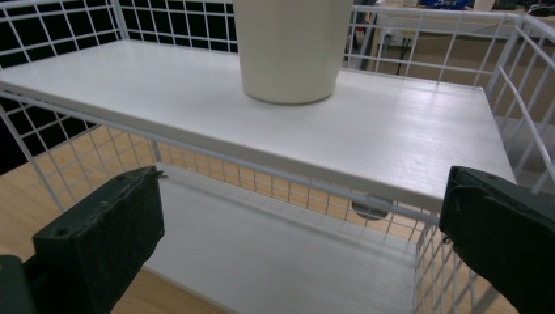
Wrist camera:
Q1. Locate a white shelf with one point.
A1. [393, 131]

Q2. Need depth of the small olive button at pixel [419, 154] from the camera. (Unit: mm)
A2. I can't find the small olive button in this picture.

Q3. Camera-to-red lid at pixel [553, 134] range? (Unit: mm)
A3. I'd need a view that shows the red lid, and this one doesn't.

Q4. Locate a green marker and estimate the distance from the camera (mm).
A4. I can't see the green marker here.

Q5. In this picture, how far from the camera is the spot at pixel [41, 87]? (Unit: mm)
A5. 219 mm

